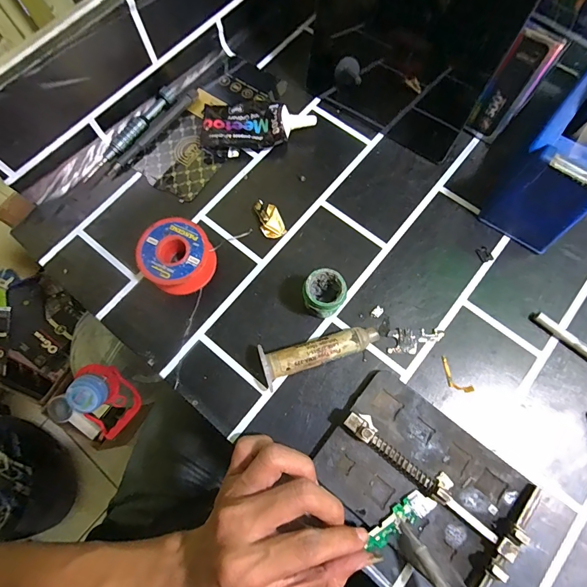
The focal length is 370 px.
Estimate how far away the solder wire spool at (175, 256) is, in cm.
28.8
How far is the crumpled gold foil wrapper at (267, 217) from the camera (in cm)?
30.8
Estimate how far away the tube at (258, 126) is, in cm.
32.7
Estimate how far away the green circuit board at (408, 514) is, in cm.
23.9
